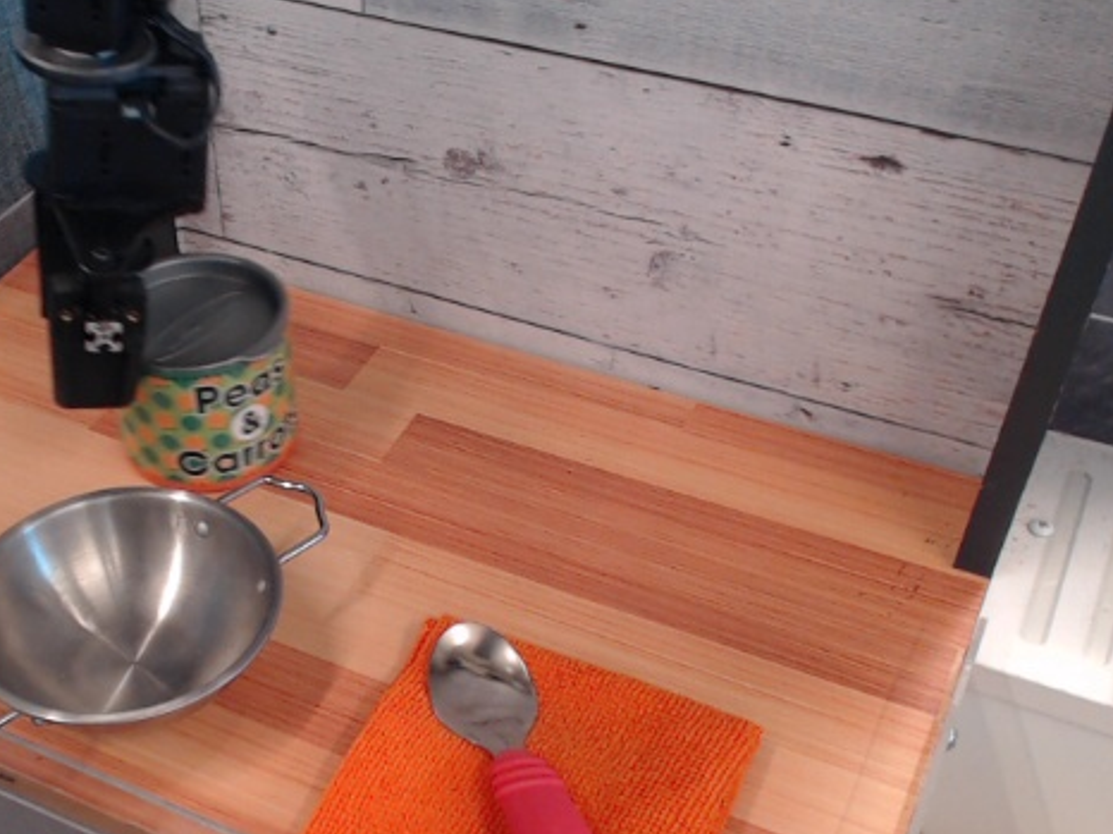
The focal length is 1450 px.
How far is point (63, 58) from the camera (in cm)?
40.9
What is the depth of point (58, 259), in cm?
50.1
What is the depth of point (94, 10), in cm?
40.2
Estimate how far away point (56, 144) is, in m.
0.427
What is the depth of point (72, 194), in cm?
43.8
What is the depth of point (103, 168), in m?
0.435
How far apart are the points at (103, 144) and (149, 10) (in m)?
0.041
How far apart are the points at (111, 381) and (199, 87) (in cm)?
9.7
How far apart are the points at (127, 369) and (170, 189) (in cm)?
5.8
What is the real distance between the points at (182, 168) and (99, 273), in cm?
4.9
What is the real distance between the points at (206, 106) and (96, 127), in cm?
3.3
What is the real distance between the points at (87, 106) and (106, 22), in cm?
2.6
